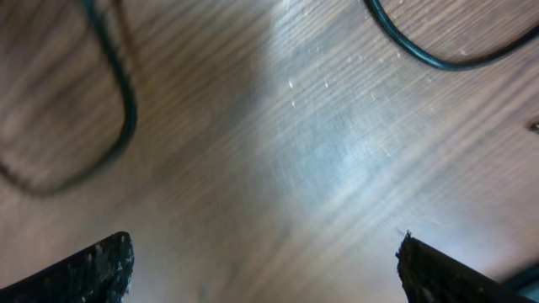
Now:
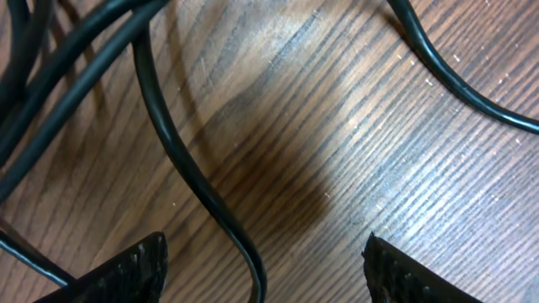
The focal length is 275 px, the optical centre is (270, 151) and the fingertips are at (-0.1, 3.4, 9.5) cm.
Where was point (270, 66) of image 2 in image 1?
out of view
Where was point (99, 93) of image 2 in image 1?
out of view
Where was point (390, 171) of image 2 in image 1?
[305, 57]
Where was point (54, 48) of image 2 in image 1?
out of view
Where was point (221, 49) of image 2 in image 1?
out of view
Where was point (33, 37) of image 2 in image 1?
out of view
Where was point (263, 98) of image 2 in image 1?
out of view
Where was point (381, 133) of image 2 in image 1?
[306, 20]
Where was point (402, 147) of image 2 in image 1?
[319, 38]
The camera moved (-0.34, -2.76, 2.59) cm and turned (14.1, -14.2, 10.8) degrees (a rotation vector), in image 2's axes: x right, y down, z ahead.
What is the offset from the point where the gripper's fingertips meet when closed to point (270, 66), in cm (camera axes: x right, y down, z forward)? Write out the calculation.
Same point in image 1: out of view, so can't triangulate
Depth ≈ 10.4 cm
Right of the camera = (x − centre x) × depth / focal length = (270 − 270) × 10.4 / 275 = 0.0 cm
Down from the camera = (y − centre y) × depth / focal length = (66 − 151) × 10.4 / 275 = -3.2 cm
From the fingertips = (right, down, depth) − fingertips = (0.0, -3.2, 10.4) − (-0.1, 3.4, 9.5) = (0.1, -6.6, 0.9) cm
Between the fingers? no
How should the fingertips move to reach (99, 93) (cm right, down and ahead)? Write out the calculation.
Same point in image 1: out of view, so can't triangulate
Depth ≈ 10.8 cm
Right of the camera = (x − centre x) × depth / focal length = (99 − 270) × 10.8 / 275 = -6.7 cm
Down from the camera = (y − centre y) × depth / focal length = (93 − 151) × 10.8 / 275 = -2.3 cm
From the fingertips = (right, down, depth) − fingertips = (-6.7, -2.3, 10.8) − (-0.1, 3.4, 9.5) = (-6.6, -5.7, 1.3) cm
Between the fingers? no
